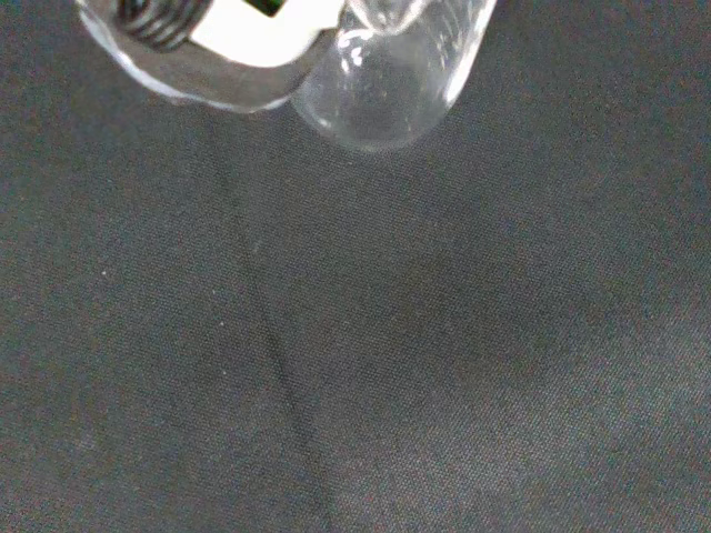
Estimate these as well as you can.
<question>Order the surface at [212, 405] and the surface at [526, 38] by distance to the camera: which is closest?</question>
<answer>surface at [212, 405]</answer>
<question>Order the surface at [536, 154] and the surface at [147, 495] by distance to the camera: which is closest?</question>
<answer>surface at [147, 495]</answer>
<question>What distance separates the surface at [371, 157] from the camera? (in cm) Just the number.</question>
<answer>18.9</answer>
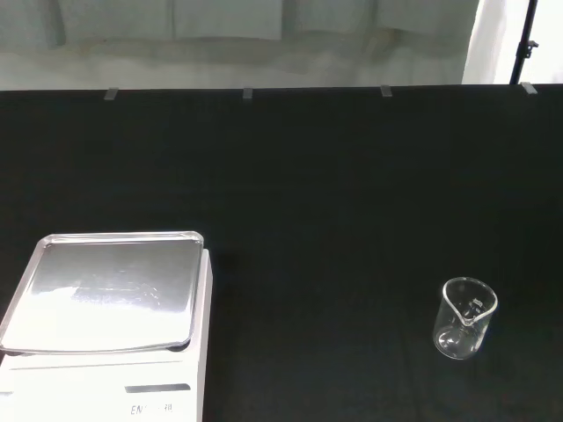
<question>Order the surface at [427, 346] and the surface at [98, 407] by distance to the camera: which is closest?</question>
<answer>surface at [98, 407]</answer>
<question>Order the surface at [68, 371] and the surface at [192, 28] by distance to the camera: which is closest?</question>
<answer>surface at [68, 371]</answer>
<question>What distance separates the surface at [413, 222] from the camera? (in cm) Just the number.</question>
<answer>75.3</answer>
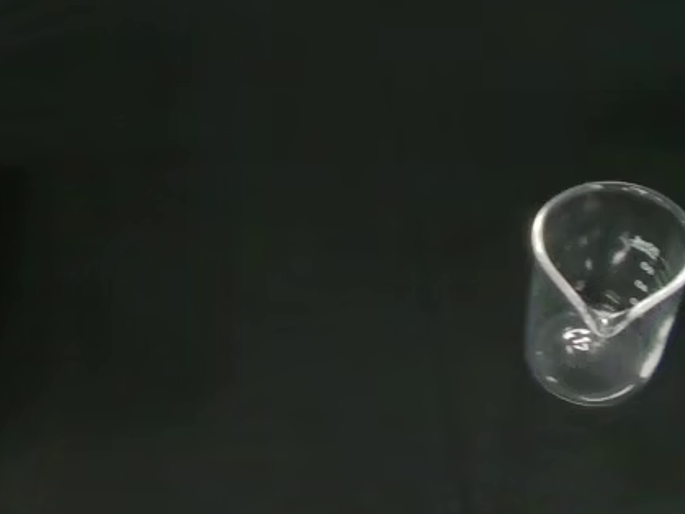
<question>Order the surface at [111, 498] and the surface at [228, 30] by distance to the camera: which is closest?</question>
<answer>surface at [111, 498]</answer>
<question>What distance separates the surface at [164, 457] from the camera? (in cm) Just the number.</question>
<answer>40.2</answer>
